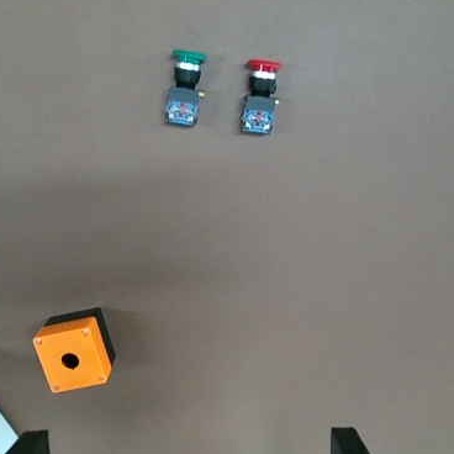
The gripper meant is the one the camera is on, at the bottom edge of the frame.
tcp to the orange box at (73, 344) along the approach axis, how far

0.407 m

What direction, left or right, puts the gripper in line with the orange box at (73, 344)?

left

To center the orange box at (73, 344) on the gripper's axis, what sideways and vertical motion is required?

left by 0.166 m, down by 0.086 m

